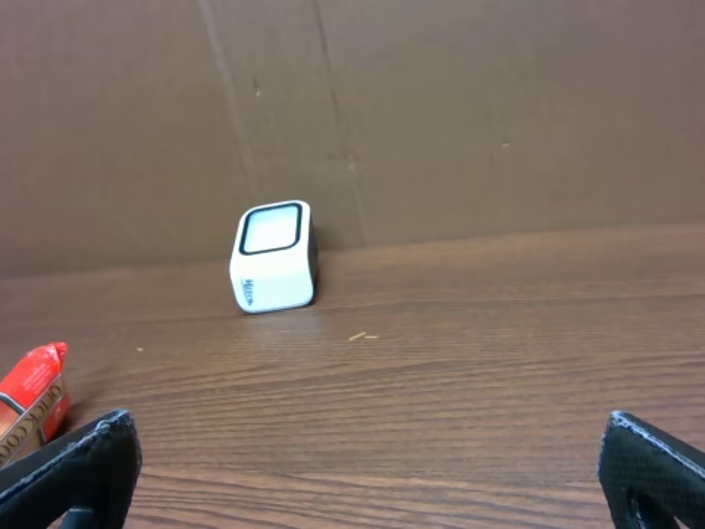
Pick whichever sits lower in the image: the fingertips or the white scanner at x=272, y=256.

The fingertips.

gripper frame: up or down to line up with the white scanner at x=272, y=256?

Down.

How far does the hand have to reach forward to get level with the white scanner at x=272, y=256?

40.7 centimetres.

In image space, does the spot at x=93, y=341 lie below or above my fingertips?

Above.

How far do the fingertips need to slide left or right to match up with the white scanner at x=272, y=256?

10.7 centimetres left.

